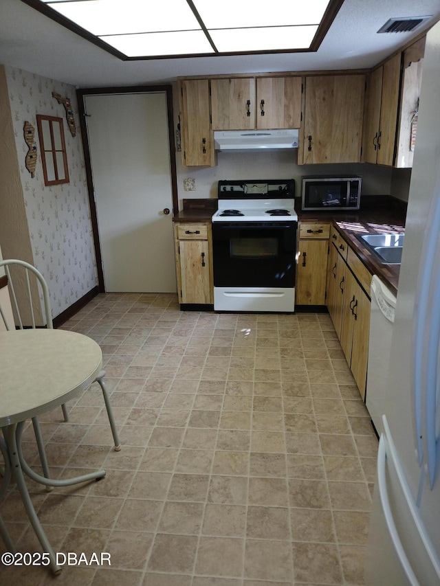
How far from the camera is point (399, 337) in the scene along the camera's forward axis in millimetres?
1237

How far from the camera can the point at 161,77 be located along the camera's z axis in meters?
4.03

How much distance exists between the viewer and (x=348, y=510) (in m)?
1.94

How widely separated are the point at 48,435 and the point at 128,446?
48 centimetres

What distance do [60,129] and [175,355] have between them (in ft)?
7.90

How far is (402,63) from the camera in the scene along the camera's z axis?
3008 mm

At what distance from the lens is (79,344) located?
1932 mm

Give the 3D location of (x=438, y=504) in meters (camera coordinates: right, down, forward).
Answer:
(0.44, 0.42, 0.89)

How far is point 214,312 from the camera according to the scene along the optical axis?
4348 millimetres

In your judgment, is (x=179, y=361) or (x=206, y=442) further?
(x=179, y=361)

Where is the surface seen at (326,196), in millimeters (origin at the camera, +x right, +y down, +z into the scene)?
(1003, -915, 4211)

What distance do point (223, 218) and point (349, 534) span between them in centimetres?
285

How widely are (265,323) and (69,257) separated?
6.58ft

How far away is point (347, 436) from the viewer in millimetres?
2436

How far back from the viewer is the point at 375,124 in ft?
11.9

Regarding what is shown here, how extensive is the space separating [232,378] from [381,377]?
112cm

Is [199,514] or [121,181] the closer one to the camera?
[199,514]

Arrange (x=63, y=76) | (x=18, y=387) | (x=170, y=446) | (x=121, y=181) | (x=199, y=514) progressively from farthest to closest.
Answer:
(x=121, y=181)
(x=63, y=76)
(x=170, y=446)
(x=199, y=514)
(x=18, y=387)

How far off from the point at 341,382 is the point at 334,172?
2371 millimetres

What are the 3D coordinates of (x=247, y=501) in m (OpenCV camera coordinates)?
(0.13, 0.94, 2.01)

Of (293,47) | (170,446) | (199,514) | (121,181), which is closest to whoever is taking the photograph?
(199,514)

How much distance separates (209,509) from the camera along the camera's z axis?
1.98 meters

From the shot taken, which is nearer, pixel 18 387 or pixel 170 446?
pixel 18 387
